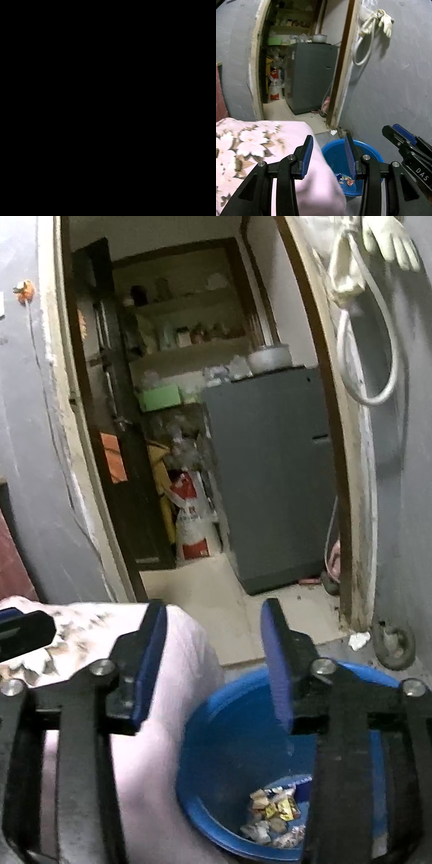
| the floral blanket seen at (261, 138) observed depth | 239 mm |
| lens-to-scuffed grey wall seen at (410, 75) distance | 437 mm |
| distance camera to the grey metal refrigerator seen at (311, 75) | 1058 mm |
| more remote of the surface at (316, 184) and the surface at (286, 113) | The surface at (286, 113) |
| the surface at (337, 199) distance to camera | 150 mm |
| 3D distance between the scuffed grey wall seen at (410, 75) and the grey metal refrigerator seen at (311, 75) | 929 mm |
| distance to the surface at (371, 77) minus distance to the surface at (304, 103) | -489 mm |
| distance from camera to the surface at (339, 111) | 998 mm |
